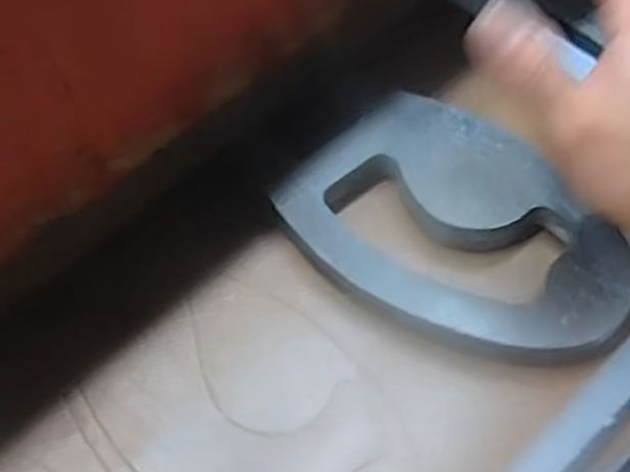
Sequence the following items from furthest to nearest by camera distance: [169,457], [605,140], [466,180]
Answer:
[466,180] → [169,457] → [605,140]

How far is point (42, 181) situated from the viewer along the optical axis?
12.14 inches

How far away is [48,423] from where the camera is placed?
35.0cm

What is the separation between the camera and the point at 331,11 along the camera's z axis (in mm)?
367

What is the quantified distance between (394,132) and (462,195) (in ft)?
0.156

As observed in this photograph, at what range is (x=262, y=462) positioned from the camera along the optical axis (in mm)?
337

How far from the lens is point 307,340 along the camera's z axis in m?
0.367

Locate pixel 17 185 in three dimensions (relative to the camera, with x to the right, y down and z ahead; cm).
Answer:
(-11.3, -1.9, 30.3)

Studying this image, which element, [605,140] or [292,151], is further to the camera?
[292,151]

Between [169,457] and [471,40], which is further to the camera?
[169,457]

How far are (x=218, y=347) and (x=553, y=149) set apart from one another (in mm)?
171

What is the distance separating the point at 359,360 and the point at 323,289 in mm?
39

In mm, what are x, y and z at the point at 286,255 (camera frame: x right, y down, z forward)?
(-14, 10, 390)

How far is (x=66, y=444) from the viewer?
343mm

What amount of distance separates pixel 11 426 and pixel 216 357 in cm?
9.3

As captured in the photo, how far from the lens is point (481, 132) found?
391 mm

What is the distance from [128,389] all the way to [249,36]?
0.533 ft

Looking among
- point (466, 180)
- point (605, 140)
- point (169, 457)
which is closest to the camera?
point (605, 140)

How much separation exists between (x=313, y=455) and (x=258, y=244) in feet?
0.355

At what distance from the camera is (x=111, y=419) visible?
0.346 metres

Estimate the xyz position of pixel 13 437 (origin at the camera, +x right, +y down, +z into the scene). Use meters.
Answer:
(-0.131, 0.088, 0.347)

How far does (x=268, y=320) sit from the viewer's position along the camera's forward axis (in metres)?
0.372

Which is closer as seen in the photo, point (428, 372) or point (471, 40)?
point (471, 40)
